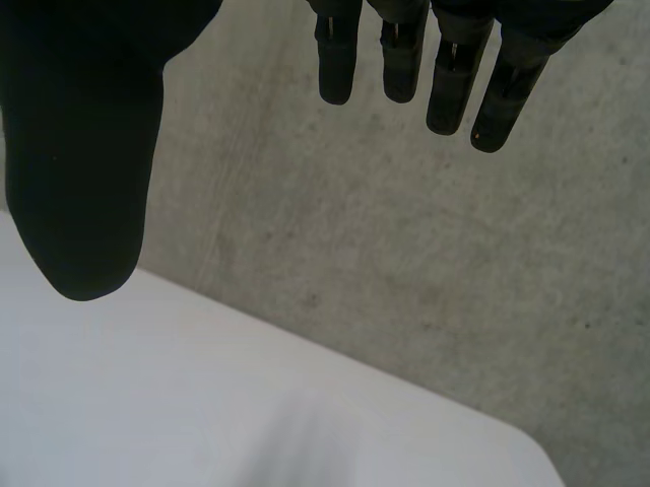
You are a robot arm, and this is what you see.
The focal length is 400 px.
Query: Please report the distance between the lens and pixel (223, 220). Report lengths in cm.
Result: Pixel (223, 220) sits about 71.7 cm away.
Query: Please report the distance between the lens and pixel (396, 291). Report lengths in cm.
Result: Pixel (396, 291) sits about 69.4 cm away.
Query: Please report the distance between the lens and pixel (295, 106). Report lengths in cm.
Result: Pixel (295, 106) sits about 66.1 cm away.
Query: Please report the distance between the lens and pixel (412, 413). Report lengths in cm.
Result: Pixel (412, 413) sits about 62.8 cm away.
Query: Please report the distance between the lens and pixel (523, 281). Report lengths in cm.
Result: Pixel (523, 281) sits about 65.8 cm away.
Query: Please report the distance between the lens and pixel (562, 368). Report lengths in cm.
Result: Pixel (562, 368) sits about 67.4 cm away.
